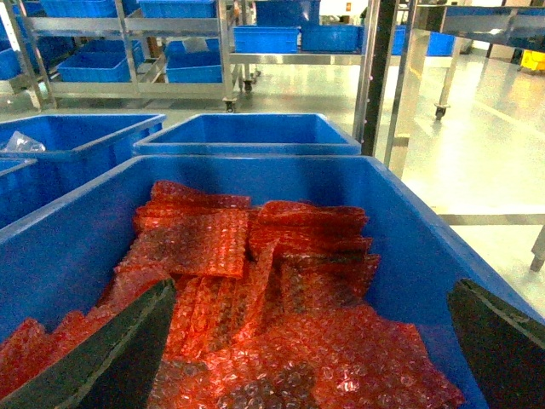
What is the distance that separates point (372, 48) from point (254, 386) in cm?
68.6

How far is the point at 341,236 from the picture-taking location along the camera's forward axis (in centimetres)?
42.2

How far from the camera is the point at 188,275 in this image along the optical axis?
1.148 ft

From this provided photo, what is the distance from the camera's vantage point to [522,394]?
7.5 centimetres

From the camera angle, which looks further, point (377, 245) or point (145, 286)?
point (377, 245)

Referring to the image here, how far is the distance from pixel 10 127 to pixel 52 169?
0.436 m

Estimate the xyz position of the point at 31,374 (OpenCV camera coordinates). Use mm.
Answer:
(-154, 103, 211)

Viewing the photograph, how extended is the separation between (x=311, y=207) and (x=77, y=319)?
274mm

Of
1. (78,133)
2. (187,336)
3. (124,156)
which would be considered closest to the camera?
(187,336)

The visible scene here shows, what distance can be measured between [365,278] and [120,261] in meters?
0.295

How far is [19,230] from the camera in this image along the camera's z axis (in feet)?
0.859

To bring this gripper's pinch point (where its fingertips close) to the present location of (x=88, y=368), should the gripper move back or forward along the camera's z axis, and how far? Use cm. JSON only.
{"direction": "back", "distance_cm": 3.7}

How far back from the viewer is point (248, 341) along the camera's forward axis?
0.256 meters

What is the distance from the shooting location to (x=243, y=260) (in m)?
0.372

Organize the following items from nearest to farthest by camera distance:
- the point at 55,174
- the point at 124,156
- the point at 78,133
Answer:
the point at 55,174 < the point at 124,156 < the point at 78,133

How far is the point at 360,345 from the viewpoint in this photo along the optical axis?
0.768 feet

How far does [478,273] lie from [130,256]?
1.104ft

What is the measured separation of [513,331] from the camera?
0.077m

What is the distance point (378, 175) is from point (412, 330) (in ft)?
0.661

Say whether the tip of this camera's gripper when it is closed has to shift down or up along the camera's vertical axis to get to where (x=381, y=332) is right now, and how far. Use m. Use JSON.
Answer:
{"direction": "down", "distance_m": 0.066}

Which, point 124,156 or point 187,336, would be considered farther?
point 124,156

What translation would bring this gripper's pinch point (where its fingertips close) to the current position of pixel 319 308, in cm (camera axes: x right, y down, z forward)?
(3.1, 7.4, 23.2)

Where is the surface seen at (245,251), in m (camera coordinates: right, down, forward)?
(-0.039, 0.049, 0.402)

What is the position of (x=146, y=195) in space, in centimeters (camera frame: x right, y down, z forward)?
(-18.8, -2.1, 48.5)

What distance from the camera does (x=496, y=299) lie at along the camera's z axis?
89mm

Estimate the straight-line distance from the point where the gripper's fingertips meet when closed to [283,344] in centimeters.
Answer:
16.2

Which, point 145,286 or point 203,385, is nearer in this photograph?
point 203,385
